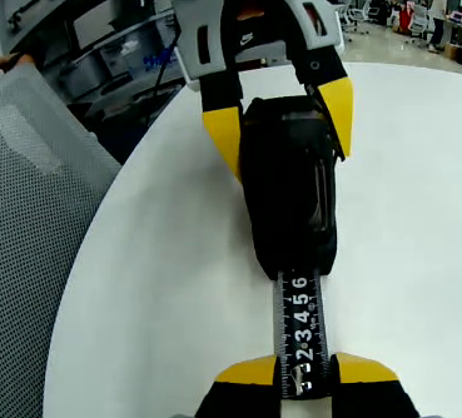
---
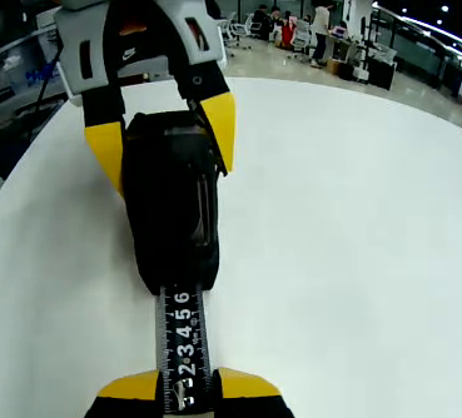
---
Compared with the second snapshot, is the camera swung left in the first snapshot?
yes
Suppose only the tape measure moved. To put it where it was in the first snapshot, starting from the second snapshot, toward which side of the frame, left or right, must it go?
right
